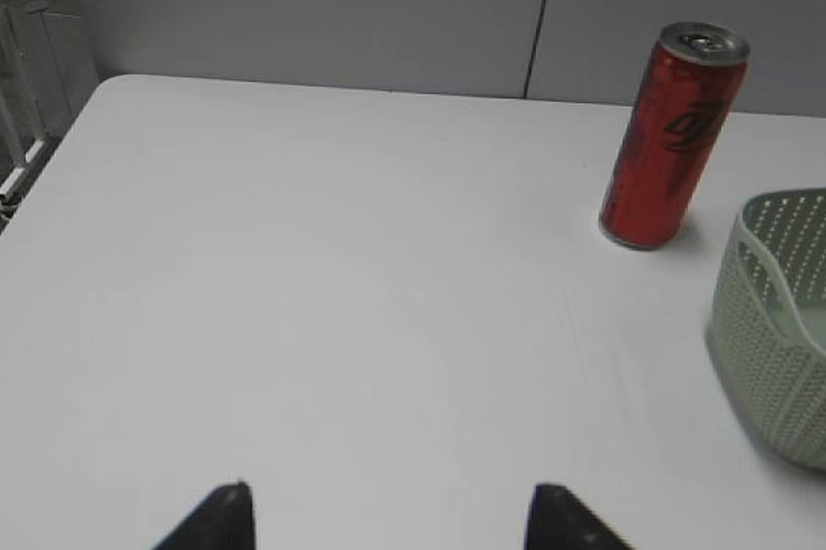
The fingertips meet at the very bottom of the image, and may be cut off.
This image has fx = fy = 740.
Counting only the direction the gripper points, the basket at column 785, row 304 is ahead of the jaw tips by twenty-eight centimetres.
Aligning the TCP with the basket requires a shift to the right.
